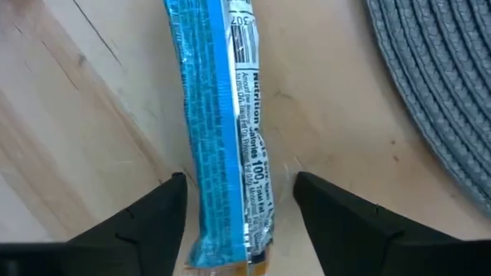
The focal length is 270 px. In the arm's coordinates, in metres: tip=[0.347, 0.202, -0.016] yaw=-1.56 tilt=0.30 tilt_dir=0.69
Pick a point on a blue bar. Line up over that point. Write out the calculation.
Blue bar: pixel (221, 125)
Going straight down, the gripper lands at: (251, 188)
Gap right in the picture ≈ -0.006 m
Gap up in the picture ≈ 0.027 m
Picture right, in the arm's axes = (cos(yaw), sin(yaw)) = (cos(-1.56), sin(-1.56)) = (0.011, -1.000)
Picture up, in the arm's axes = (-sin(yaw), cos(yaw)) = (1.000, 0.011)
Move = gap right · picture right + gap up · picture up = -0.006 · (0.011, -1.000) + 0.027 · (1.000, 0.011) = (0.027, 0.006) m
Target = tip + move = (0.347, 0.202) + (0.027, 0.006) = (0.374, 0.208) m
Length of the move = √(0.027² + 0.006²) = 0.028 m
Lined up already (within 0.02 m)? 0.028 ≥ 0.02, so no
